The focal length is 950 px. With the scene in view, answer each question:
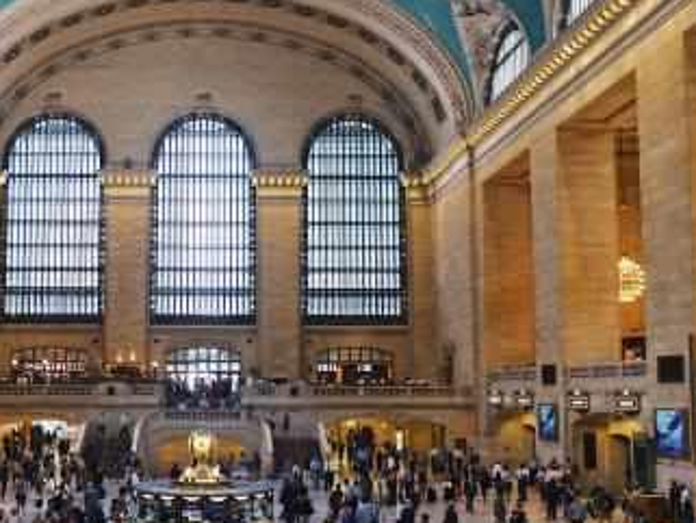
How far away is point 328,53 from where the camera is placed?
141 ft

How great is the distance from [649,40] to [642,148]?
7.88 feet

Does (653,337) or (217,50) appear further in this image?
(217,50)

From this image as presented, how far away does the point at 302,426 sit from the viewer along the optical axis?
109 ft

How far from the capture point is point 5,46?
36.0m

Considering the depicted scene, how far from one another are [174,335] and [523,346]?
609 inches

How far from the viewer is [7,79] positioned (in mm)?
39163

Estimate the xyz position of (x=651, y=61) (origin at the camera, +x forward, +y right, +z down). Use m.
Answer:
(22.70, 6.68, -4.42)

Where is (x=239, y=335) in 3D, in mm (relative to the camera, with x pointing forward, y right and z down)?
(42425, -4894, 3318)

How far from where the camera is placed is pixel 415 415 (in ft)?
117

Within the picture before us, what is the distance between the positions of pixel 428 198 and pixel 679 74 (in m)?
22.3

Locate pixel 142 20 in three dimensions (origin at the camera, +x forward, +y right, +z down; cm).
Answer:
(4040, -882, -1028)

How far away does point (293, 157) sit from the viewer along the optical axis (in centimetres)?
4327

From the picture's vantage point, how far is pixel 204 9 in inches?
1583

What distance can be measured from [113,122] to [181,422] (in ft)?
58.3

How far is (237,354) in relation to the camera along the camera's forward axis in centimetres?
4236

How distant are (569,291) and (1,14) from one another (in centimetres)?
2210

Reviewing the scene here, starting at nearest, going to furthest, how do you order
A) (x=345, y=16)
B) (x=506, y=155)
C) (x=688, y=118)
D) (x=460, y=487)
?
(x=688, y=118)
(x=460, y=487)
(x=506, y=155)
(x=345, y=16)

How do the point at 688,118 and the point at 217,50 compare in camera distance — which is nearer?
the point at 688,118

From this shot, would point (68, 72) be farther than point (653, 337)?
Yes

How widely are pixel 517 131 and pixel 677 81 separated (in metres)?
10.1

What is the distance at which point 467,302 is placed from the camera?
1467 inches

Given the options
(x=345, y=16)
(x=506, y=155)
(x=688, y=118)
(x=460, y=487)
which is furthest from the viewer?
(x=345, y=16)
